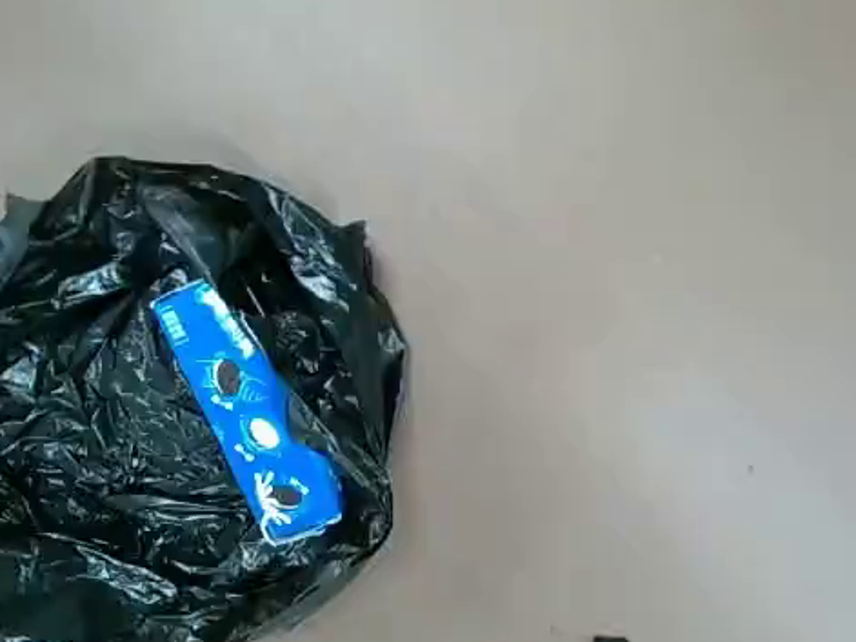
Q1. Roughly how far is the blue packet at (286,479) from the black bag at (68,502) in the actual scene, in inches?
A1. approx. 7.4 in

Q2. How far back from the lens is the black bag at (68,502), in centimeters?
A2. approx. 51.9 cm

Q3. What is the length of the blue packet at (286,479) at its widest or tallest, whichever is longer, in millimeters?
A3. approx. 176 mm

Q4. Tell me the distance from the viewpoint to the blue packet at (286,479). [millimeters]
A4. approx. 456 mm

